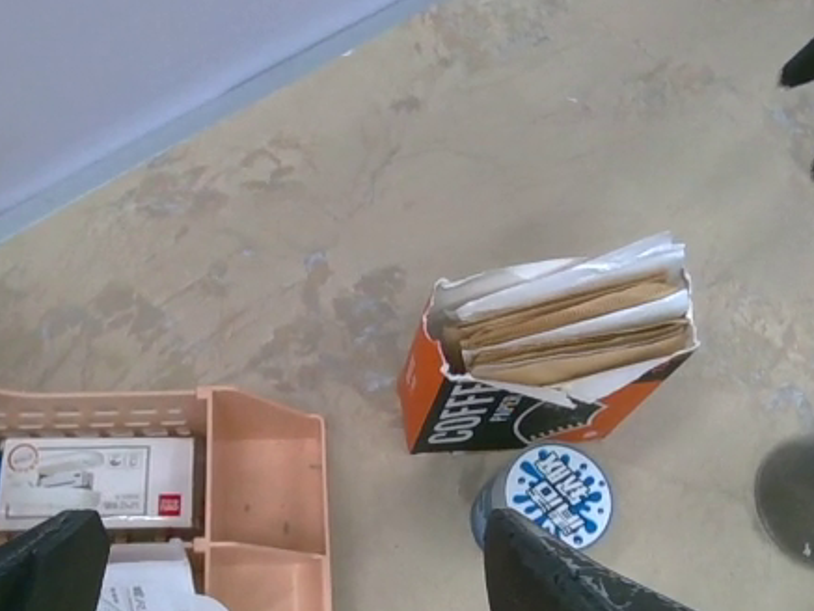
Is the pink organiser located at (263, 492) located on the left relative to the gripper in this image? Yes
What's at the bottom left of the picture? It's a pinkish-orange plastic organiser with compartments, holding a small white box.
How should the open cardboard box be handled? Grip its sides gently and keep it upright.
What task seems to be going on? The gripper seems to be reaching for or sorting small items on a tabletop.
